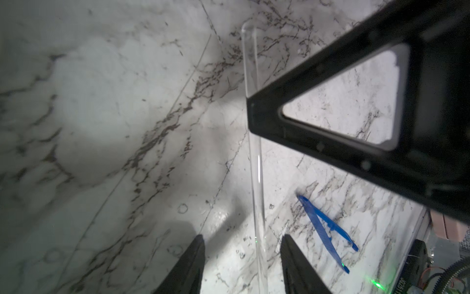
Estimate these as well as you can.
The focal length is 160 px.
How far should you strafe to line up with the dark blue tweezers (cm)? 6.4 centimetres to the right, roughly.
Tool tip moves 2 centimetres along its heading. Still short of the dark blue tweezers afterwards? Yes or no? yes
